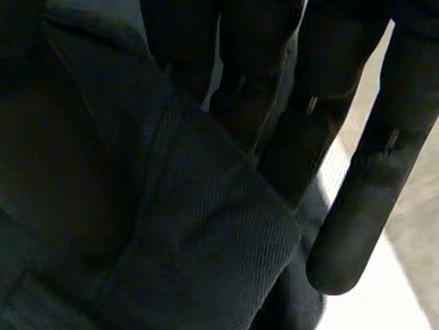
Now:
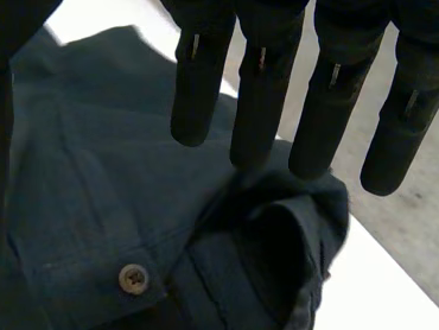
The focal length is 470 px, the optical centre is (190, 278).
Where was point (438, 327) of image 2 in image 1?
out of view
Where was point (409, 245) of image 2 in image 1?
out of view
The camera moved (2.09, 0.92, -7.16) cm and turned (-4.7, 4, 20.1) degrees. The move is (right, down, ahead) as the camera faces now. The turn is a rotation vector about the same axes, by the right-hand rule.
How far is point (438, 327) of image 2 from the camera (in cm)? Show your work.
Match in image 1: out of view, so can't triangulate
Estimated depth ≈ 56.5 cm
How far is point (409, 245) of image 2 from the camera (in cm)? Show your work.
Match in image 1: out of view, so can't triangulate
Estimated depth ≈ 61.7 cm
